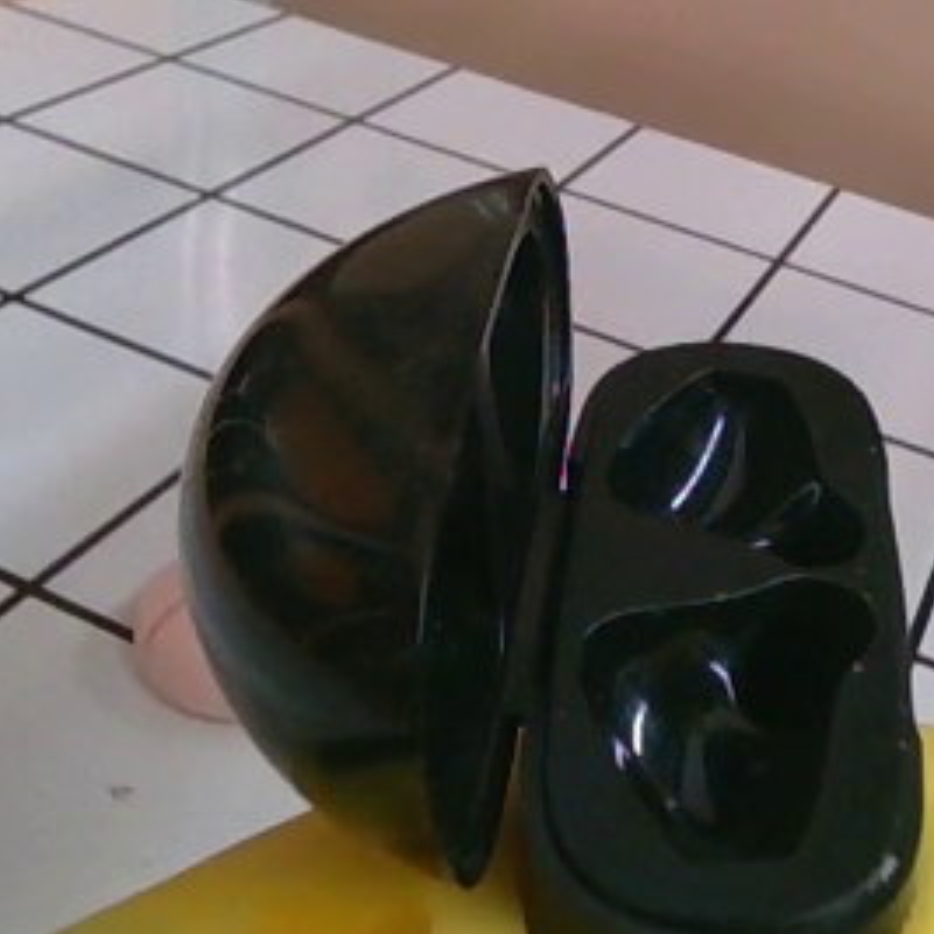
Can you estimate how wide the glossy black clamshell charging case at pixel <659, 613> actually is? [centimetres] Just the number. 4.4
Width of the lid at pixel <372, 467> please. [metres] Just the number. 0.019
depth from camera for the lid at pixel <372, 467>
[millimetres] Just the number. 65
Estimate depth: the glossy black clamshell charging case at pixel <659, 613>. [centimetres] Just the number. 7.5
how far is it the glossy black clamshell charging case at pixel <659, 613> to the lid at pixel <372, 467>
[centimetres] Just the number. 1.9
